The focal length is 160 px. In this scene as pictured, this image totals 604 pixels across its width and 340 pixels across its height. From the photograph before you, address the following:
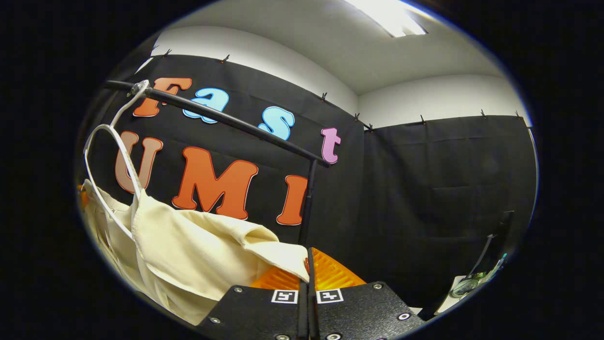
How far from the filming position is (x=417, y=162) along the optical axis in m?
0.907

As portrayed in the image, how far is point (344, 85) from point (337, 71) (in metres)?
0.379

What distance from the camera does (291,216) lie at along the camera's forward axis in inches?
32.24

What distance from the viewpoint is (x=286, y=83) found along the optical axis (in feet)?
3.053

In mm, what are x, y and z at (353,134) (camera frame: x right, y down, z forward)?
(424, -336, 1211)

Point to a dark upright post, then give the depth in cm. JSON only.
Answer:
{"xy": [308, 200], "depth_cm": 38.0}

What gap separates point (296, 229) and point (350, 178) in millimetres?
571

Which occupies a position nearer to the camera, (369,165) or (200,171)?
(200,171)

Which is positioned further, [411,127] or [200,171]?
[411,127]

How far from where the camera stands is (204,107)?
183mm

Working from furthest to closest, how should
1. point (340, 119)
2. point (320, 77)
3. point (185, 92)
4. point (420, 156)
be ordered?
point (320, 77) > point (340, 119) > point (420, 156) > point (185, 92)

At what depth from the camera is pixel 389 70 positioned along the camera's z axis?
5.582ft

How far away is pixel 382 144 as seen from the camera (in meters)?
1.193

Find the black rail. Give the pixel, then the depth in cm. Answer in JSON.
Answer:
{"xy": [224, 119], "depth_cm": 21.0}

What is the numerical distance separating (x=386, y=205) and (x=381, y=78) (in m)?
2.398

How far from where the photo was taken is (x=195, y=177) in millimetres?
571

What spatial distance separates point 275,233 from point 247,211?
21.3cm

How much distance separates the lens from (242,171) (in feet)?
2.281

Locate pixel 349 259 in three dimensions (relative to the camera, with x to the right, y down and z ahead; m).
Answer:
(0.367, 0.781, 0.978)
